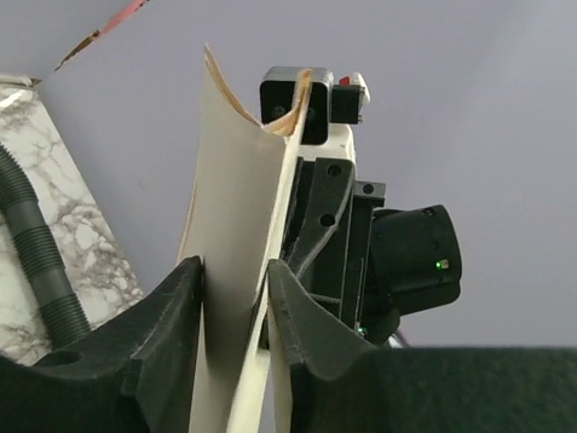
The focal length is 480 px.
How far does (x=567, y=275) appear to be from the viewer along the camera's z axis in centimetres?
71.7

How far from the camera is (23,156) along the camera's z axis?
68.9 cm

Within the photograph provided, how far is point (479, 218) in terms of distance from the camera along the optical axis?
0.730 meters

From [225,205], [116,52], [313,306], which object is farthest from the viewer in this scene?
[116,52]

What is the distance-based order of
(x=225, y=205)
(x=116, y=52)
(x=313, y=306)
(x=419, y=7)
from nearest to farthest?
1. (x=313, y=306)
2. (x=225, y=205)
3. (x=419, y=7)
4. (x=116, y=52)

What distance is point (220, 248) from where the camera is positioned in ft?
0.440

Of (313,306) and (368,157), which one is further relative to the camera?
(368,157)

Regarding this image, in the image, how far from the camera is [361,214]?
279 mm

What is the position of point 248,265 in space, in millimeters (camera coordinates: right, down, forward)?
(-11, 13, 130)

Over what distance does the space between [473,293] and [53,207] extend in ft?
2.148

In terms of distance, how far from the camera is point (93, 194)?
32.47 inches

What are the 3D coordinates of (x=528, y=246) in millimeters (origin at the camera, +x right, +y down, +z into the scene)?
(353, 43, 722)

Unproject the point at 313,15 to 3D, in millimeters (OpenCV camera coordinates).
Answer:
(39, -314, 737)

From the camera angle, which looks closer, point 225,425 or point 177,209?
point 225,425

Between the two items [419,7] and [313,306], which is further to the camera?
[419,7]

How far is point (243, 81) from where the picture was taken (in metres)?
0.771

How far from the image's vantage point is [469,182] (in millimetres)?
726

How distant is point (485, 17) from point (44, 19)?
0.651m

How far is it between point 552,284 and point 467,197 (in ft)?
0.578

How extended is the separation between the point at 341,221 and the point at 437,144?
52.2cm

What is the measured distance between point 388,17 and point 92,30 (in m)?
0.498

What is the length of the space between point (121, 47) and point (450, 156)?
1.895 ft

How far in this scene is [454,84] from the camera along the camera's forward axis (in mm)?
712
